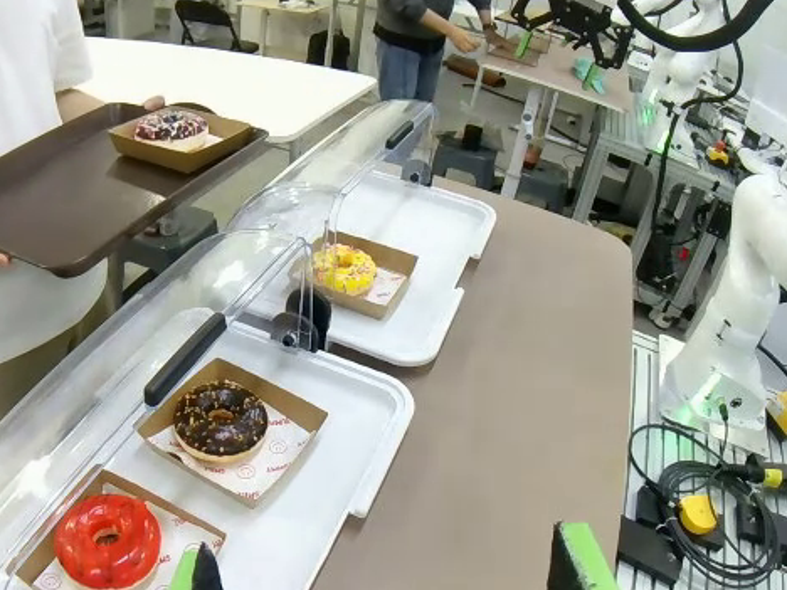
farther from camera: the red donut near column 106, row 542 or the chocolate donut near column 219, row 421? The chocolate donut.
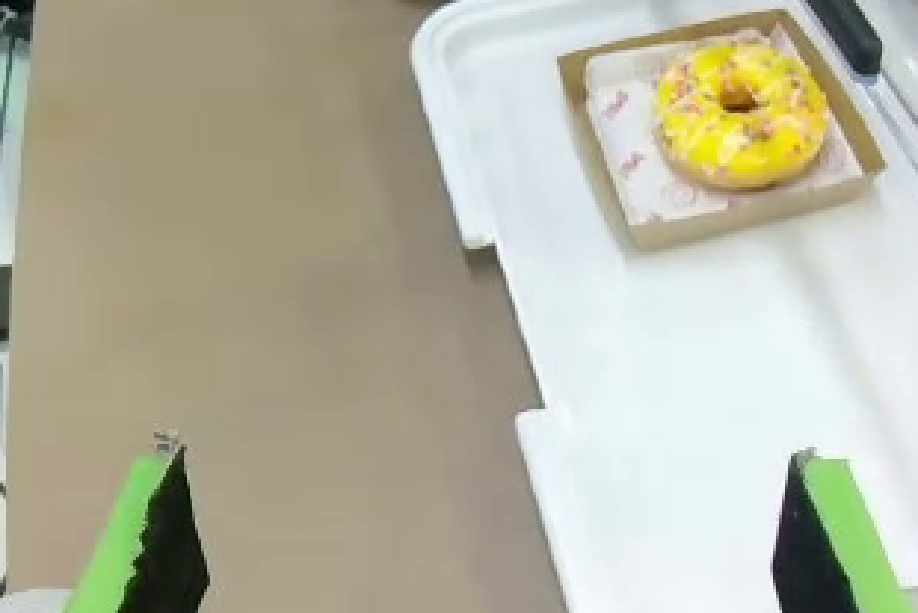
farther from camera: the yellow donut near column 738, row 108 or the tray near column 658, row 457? The yellow donut.
